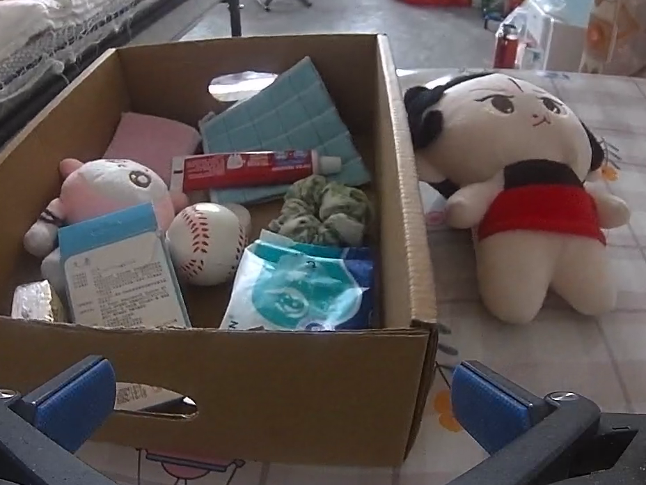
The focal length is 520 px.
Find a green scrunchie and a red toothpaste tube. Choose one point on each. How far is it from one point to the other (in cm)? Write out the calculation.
Green scrunchie: pixel (326, 213), depth: about 38.2 cm
Red toothpaste tube: pixel (214, 169), depth: about 44.2 cm
Difference across the image: about 9.9 cm
Depth difference = 44.2 - 38.2 = 6.0 cm
Straight-line distance = sqrt(difference across the image^2 + depth difference^2) = sqrt(9.9^2 + 6.0^2) = 11.6 cm
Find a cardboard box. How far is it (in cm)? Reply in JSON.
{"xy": [276, 396], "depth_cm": 21.7}
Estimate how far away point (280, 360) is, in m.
0.201
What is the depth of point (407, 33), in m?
1.978
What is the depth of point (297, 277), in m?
0.302
